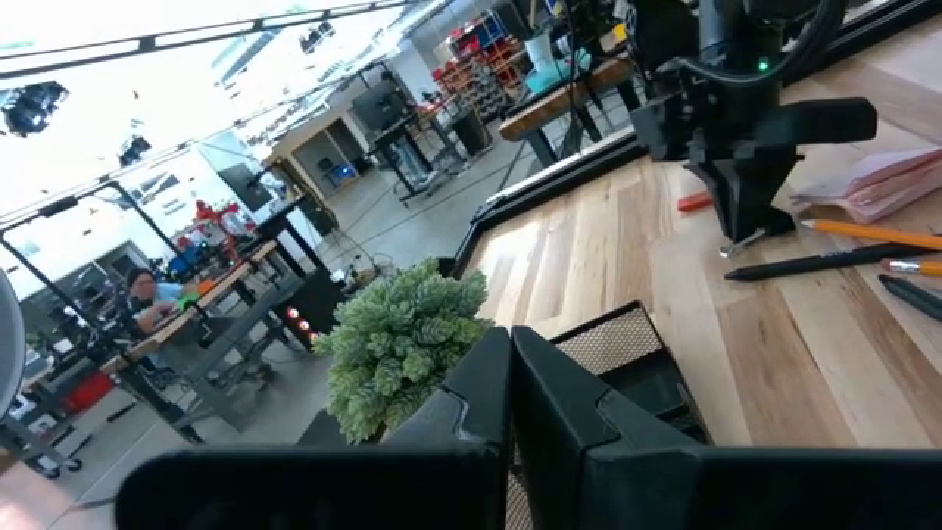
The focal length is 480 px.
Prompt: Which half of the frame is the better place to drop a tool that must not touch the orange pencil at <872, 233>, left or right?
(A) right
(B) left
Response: (B) left

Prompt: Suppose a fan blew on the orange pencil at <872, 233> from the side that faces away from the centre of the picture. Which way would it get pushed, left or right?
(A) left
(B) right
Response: (A) left

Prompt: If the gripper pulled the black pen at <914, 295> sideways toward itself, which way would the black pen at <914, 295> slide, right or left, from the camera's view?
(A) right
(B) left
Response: (B) left

